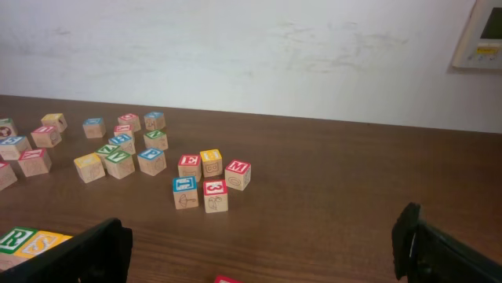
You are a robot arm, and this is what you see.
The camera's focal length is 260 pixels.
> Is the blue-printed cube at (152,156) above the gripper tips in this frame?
Yes.
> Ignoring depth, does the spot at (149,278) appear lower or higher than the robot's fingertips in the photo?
The spot at (149,278) is lower in the photo.
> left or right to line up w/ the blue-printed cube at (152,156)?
Looks like left.
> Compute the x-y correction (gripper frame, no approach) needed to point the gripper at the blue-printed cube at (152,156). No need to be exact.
Go 154 millimeters left and 119 millimeters down.
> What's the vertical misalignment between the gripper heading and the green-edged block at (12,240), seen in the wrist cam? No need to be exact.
Around 129 millimeters down, I think.
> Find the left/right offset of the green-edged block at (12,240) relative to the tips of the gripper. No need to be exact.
242 millimeters left or so.
